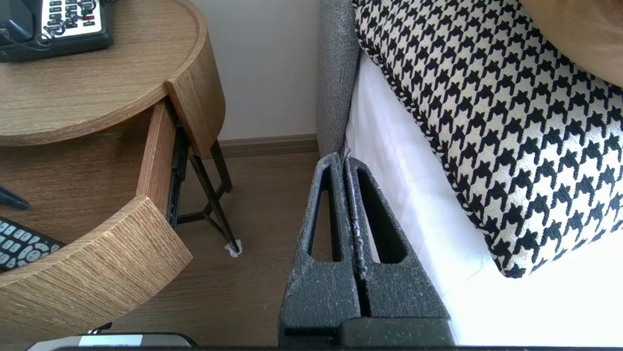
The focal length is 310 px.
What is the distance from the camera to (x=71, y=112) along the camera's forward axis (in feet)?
1.149

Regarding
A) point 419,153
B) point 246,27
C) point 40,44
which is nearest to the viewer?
point 419,153

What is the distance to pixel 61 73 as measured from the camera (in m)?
0.394

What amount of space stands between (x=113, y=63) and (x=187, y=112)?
115mm

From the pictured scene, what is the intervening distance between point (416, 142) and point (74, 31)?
448 millimetres

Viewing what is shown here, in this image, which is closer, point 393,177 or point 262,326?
point 393,177

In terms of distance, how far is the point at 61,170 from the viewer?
419mm

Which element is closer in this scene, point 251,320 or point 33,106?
point 33,106

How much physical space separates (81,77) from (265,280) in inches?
22.76

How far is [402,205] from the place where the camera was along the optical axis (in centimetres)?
28.6

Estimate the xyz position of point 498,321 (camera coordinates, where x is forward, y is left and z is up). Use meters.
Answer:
(0.223, -0.135, -0.107)

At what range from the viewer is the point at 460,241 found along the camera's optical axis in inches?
9.42

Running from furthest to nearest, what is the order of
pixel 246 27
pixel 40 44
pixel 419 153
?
pixel 246 27 → pixel 40 44 → pixel 419 153

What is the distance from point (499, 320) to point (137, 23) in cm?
57.1

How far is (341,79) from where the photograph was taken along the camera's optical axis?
1.474 feet

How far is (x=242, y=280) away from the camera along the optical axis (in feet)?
2.573

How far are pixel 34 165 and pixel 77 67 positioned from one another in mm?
150

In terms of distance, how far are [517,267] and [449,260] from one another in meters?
0.061

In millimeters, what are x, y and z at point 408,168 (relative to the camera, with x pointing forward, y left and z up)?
(287, -88, 5)

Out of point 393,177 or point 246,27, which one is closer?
point 393,177

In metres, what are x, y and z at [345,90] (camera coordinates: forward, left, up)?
(0.463, -0.048, 0.124)

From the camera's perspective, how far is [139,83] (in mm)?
380

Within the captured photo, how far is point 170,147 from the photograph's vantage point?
406 millimetres
